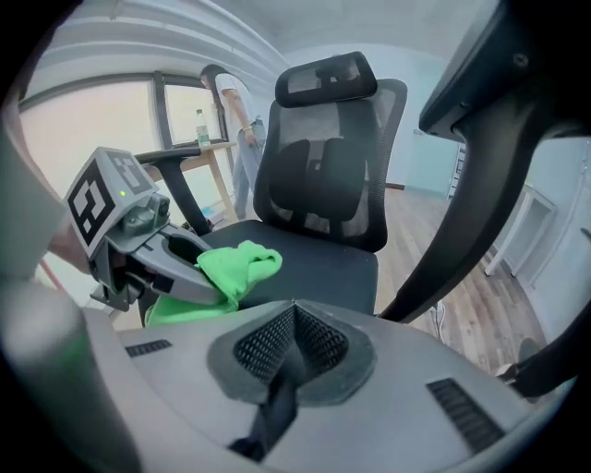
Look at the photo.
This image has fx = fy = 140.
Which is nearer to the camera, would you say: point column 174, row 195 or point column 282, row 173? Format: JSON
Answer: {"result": "point column 174, row 195"}
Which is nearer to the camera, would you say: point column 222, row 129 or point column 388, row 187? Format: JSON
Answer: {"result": "point column 222, row 129"}
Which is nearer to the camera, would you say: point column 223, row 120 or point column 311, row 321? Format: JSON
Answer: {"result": "point column 311, row 321"}
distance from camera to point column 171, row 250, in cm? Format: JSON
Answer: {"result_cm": 13.2}
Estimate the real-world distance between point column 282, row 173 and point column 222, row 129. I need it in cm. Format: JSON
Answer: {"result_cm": 202.5}
